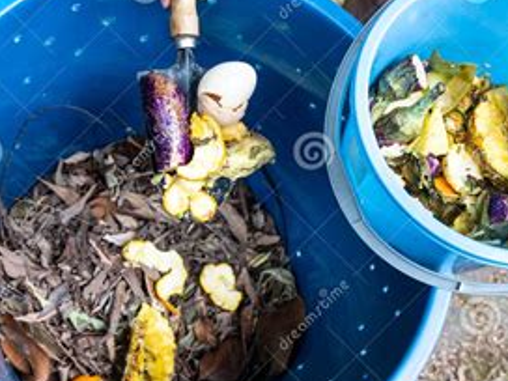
Find the distance between the eggshell and the camera. [cm] Roughly is fine. Use a full sentence.
Answer:
In camera coordinates, the eggshell has a depth of 109 cm.
Distance from camera to the yellow fruit peel at pixel (150,355): does it exceed 300 cm?
Answer:
No.
Judging from the image, how far is the yellow fruit peel at pixel (150,355) from the eggshell at pixel (226,92)? [cm] Roughly is fine. Use a full sentence.
Answer:
As the crow flies, the yellow fruit peel at pixel (150,355) to the eggshell at pixel (226,92) is 25 cm.
The spot at pixel (415,318) closer than 210 cm to the lens?
Answer:
Yes.
How far from the camera would you say the spot at pixel (73,159) is? [cm] Roughly is fine. Use a full sentence.
Answer:
The z-distance from the camera to the spot at pixel (73,159) is 126 cm.
Tell me the distance between the spot at pixel (415,318) and the spot at pixel (159,284). [cm] Roughly is fine. Use a full sentence.
Answer:
Going straight from the spot at pixel (415,318) to the spot at pixel (159,284) covers 26 cm.
Give me the depth of the spot at pixel (159,284). [cm] Roughly is fine. Use a full sentence.
Answer:
The spot at pixel (159,284) is at a depth of 121 cm.
Please tell me the depth of the spot at pixel (34,245) as seen from the camera. [cm] Roughly is fine. Use a full sentence.
Answer:
The depth of the spot at pixel (34,245) is 122 cm.
